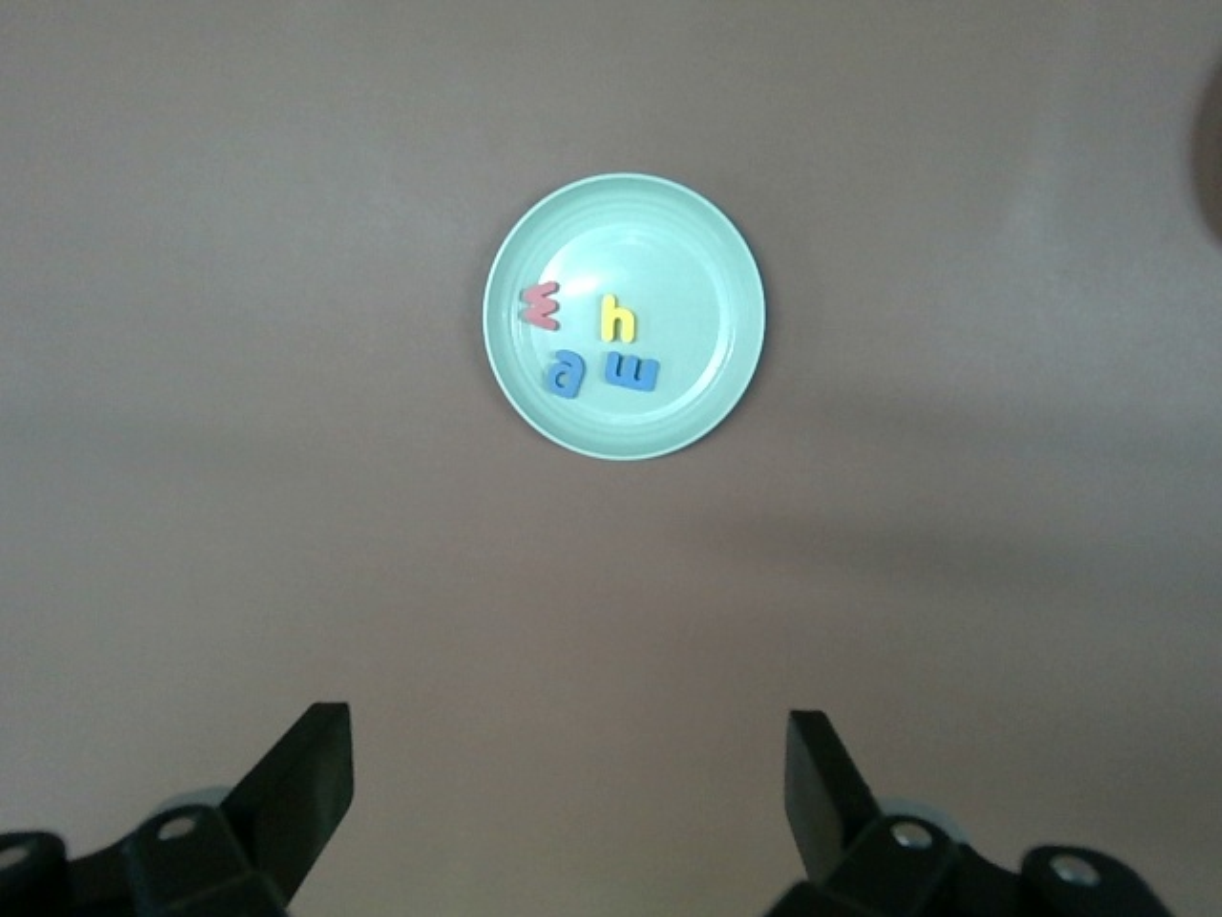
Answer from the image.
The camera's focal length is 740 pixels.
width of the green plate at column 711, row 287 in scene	20.0 cm
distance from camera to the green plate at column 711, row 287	53.3 cm
